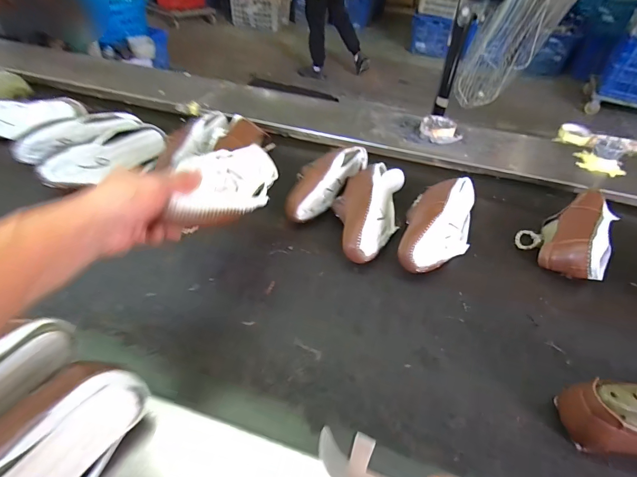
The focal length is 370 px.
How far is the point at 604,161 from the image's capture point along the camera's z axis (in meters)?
0.838

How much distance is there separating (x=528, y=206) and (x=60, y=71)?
143.8 centimetres

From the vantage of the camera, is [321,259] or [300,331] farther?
[321,259]

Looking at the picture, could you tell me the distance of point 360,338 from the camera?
517 mm

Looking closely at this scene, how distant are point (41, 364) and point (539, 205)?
92.5 centimetres

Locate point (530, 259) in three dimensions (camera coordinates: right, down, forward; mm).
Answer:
(377, 37, 656)

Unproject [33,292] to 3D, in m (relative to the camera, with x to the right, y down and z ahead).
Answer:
(-0.228, 0.044, 0.295)

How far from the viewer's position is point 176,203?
387 mm

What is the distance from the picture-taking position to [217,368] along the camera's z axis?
0.476 m

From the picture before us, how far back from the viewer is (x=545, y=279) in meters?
0.635

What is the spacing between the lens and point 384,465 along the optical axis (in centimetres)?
40.0

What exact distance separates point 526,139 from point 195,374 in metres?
1.024

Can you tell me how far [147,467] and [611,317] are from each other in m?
0.672

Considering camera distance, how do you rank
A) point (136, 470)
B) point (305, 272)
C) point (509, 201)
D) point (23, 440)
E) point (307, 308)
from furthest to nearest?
point (509, 201) > point (305, 272) > point (307, 308) > point (136, 470) > point (23, 440)

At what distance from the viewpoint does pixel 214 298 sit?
1.829 ft

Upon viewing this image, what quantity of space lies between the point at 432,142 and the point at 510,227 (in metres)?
0.286

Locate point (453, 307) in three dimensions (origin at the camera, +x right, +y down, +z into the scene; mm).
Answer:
(208, 107, 571)

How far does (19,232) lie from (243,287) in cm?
32.5

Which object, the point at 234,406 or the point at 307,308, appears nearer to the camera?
the point at 234,406

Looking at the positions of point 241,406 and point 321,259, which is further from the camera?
point 321,259

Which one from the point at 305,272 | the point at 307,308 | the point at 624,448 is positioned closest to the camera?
the point at 624,448

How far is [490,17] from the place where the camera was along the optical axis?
37.69 inches

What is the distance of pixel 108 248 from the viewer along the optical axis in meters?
0.348
